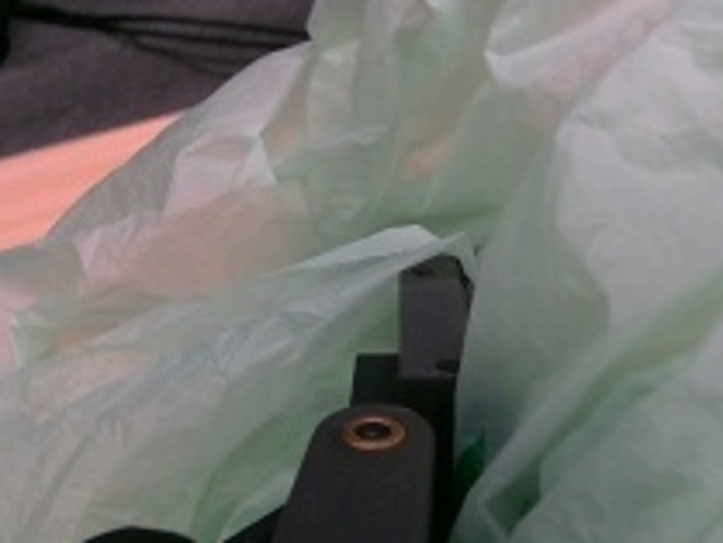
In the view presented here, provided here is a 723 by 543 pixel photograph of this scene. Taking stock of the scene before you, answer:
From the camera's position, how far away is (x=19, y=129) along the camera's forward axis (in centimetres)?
142.1

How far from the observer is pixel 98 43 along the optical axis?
5.158 feet

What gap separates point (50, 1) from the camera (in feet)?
5.504

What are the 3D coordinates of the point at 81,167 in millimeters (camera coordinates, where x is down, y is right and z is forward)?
(-53, -143, 396)

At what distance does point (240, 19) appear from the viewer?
159.0 centimetres

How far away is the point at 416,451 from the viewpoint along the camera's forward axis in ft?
0.239

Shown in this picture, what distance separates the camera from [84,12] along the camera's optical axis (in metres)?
1.644

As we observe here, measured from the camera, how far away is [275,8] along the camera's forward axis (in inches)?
63.21

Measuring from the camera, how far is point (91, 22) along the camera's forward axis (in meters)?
1.617

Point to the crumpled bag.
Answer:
[645, 261]
